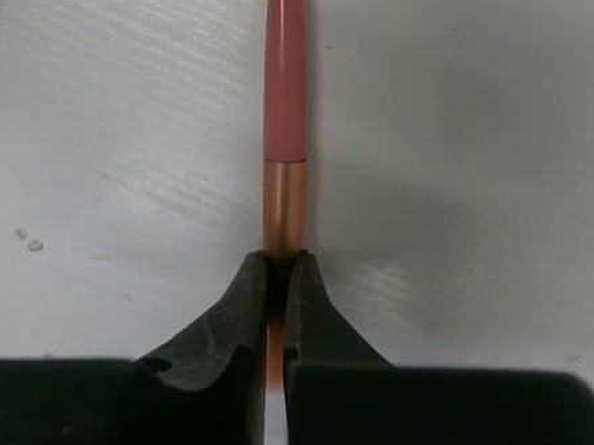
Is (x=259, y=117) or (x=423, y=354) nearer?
(x=259, y=117)

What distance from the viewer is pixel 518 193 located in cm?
14.2

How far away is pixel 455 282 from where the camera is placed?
6.03 inches

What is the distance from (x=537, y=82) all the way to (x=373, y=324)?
8.0 centimetres

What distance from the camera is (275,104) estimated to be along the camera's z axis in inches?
5.18

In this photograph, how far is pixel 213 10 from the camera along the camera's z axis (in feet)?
0.421

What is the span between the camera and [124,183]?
0.480ft

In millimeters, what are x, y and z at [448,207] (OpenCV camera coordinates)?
(41, -4, 145)

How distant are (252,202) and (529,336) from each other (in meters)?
0.091

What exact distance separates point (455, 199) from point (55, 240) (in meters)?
0.113

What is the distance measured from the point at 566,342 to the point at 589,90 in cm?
7.5

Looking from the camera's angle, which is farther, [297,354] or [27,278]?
[27,278]

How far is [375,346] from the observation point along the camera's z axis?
0.533 ft

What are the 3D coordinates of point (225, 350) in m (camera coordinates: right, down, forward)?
(-0.011, 0.020, 0.083)

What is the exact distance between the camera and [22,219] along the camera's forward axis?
152 mm

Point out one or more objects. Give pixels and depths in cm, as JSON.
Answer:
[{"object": "pink-and-orange pencil", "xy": [284, 55], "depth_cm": 12.7}]

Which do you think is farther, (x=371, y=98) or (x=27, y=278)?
(x=27, y=278)

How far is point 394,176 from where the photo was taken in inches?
5.59
